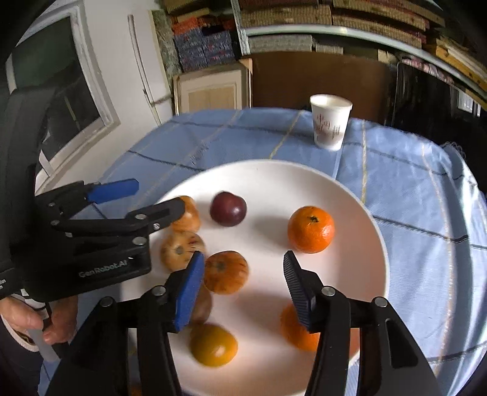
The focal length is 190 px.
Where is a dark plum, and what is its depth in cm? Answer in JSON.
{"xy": [228, 208], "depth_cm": 18.9}
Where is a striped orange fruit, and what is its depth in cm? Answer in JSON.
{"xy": [225, 272], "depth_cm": 13.5}
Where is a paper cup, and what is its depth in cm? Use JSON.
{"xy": [330, 124], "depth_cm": 25.8}
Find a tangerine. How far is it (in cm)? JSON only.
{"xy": [310, 229], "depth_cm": 15.3}
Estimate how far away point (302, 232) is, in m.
0.156
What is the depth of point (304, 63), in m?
0.791
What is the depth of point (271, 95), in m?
1.015
